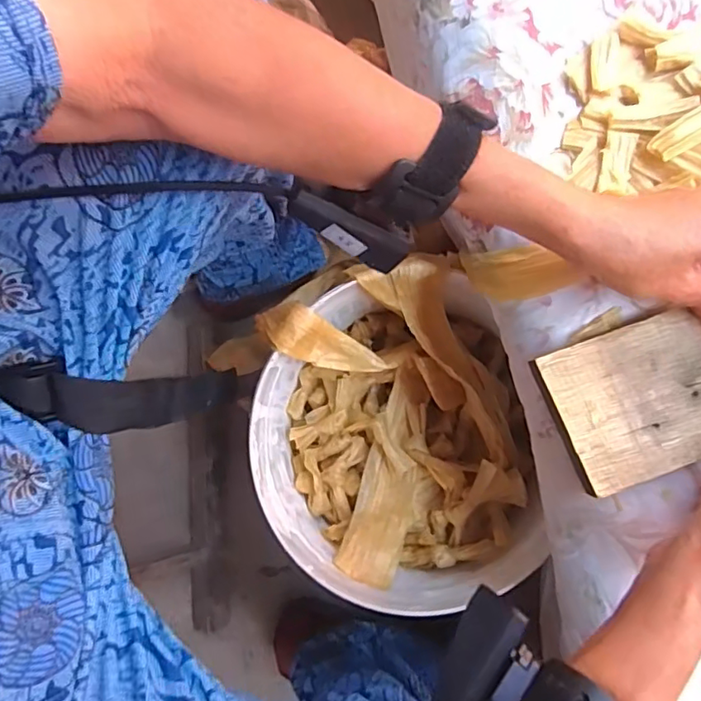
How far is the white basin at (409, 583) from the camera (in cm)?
49.1
